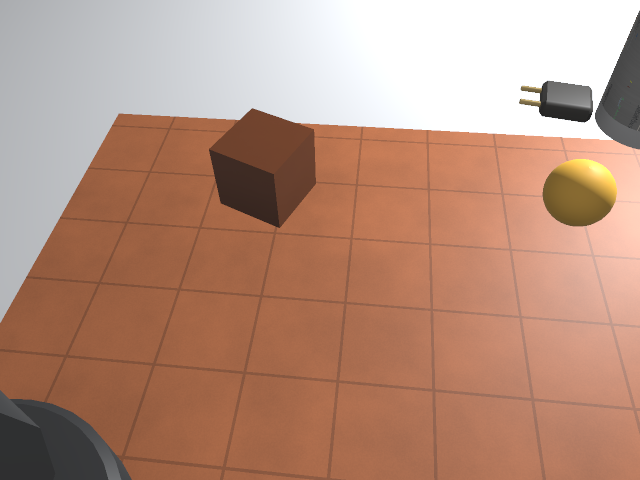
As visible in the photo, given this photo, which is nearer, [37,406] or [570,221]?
[37,406]

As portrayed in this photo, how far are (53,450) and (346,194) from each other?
233mm

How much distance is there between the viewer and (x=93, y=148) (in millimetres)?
428

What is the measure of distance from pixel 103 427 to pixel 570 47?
0.490 meters

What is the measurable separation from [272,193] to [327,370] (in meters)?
0.114

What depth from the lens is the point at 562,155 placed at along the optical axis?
1.342ft

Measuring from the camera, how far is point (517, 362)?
30.0cm

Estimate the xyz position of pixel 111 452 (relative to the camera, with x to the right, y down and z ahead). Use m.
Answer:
(-0.092, 0.093, 0.244)

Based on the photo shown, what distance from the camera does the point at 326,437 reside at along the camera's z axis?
0.275 m

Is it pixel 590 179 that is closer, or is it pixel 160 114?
pixel 590 179

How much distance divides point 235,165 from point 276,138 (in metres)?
0.032

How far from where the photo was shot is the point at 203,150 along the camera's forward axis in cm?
42.0

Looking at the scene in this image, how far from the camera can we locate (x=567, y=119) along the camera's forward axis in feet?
1.430

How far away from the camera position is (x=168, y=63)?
1.653ft

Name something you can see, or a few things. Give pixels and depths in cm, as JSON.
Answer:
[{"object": "block", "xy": [264, 166], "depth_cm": 33.5}, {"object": "charger", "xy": [562, 101], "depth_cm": 43.2}]

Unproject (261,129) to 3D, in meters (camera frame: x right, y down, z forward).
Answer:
(-0.038, -0.071, 0.358)

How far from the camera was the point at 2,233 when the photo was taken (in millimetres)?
372

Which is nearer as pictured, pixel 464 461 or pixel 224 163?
pixel 464 461
